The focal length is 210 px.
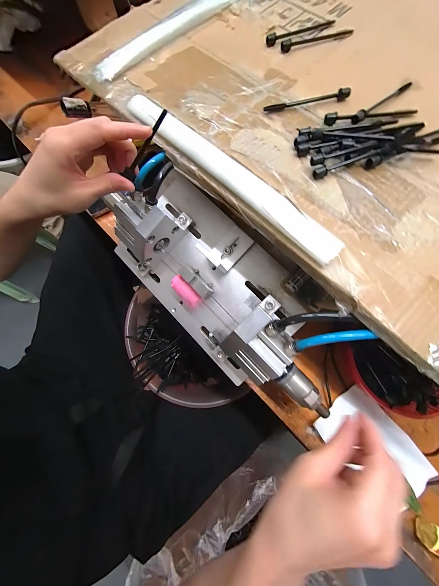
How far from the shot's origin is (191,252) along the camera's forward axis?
1.003 ft

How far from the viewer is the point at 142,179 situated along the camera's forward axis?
9.76 inches

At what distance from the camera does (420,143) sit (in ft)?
0.72

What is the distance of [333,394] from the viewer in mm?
289

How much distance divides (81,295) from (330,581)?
2.656 ft

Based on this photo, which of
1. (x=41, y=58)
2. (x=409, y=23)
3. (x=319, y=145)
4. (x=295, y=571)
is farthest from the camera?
(x=41, y=58)

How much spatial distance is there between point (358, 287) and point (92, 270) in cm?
48.6

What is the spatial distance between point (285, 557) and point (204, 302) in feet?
0.78

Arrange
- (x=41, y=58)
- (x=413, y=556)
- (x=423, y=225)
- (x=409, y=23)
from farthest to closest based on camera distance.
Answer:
(x=41, y=58) > (x=409, y=23) > (x=413, y=556) > (x=423, y=225)

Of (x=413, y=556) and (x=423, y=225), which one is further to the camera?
(x=413, y=556)

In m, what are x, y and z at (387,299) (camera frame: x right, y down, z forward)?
(0.143, 0.006, 0.178)

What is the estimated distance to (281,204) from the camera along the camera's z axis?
198 mm

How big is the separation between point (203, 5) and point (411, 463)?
67.1 cm

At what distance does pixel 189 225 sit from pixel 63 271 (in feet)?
1.03

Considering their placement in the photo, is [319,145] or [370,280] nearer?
[370,280]

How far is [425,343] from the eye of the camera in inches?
6.62

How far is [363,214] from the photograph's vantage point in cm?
20.3

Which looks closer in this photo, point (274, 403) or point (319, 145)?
point (319, 145)

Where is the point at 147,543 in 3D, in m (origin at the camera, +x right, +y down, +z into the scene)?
(-0.113, 0.394, 0.329)

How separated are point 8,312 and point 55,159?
1209 mm

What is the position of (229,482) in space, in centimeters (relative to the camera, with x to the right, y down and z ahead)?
(2.7, 52.6, 58.1)

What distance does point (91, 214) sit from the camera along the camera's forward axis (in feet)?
1.18

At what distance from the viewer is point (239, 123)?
24.6 centimetres
